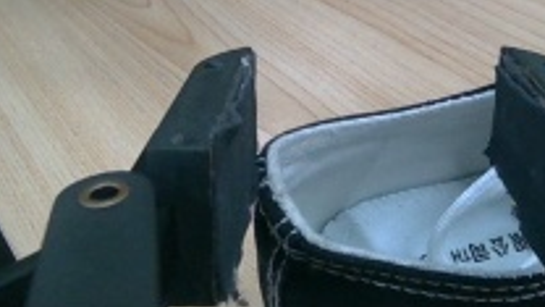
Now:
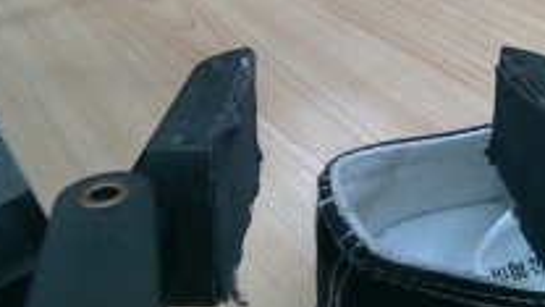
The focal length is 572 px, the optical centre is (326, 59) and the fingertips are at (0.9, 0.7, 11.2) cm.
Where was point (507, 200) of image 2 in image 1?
[468, 178]
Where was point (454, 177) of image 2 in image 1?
[413, 154]
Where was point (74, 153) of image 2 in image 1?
[19, 139]
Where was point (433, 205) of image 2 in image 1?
[391, 186]
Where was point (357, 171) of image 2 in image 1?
[299, 152]
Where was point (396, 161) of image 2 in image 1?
[344, 139]
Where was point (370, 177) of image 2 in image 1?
[315, 157]
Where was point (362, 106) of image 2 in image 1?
[324, 84]
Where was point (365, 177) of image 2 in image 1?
[308, 157]
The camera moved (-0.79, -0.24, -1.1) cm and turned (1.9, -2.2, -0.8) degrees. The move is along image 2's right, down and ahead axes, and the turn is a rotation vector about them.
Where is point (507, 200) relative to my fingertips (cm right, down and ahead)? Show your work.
Same point in image 1: (468, 178)
Lens distortion: small
With the camera's turn undone = (468, 178) rotated by (-1.9, 2.2, 0.8) degrees = (491, 201)
Disparity in x = 491 - 507 = -16 px
Pixels from centre = 491 - 326 = 165 px
Depth = (focal length × move right - pixels from centre × move ahead) / disparity = (572 × (-0.79) - 165 × (-1.1)) / (-16) = (-451.88 - (-181.5)) / (-16) = -270.38 / (-16) = 16.9 cm
Right of the camera = (x - centre x) × depth / focal length = (507 - 326) × 16.9 / 572 = 5.3 cm
Down from the camera = (y - centre y) × depth / focal length = (200 - 59) × 16.9 / 572 = 4.2 cm
From the fingertips = (right, down, depth) - fingertips = (5.3, 4.2, 16.9) - (0.9, 0.7, 11.2) = (4.4, 3.5, 5.7) cm
Is that point where the fingertips would close? no
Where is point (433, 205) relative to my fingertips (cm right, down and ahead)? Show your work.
Same point in image 1: (391, 186)
Lens distortion: small
With the camera's turn undone = (391, 186) rotated by (-1.9, 2.2, 0.8) degrees = (412, 208)
Disparity in x = 412 - 433 = -21 px
Pixels from centre = 412 - 326 = 86 px
Depth = (focal length × move right - pixels from centre × move ahead) / disparity = (572 × (-0.79) - 86 × (-1.1)) / (-21) = (-451.88 - (-94.6)) / (-21) = -357.28 / (-21) = 17.0 cm
Right of the camera = (x - centre x) × depth / focal length = (433 - 326) × 17.0 / 572 = 3.2 cm
Down from the camera = (y - centre y) × depth / focal length = (205 - 59) × 17.0 / 572 = 4.3 cm
From the fingertips = (right, down, depth) - fingertips = (3.2, 4.3, 17.0) - (0.9, 0.7, 11.2) = (2.3, 3.6, 5.8) cm
Is that point where the fingertips would close? no
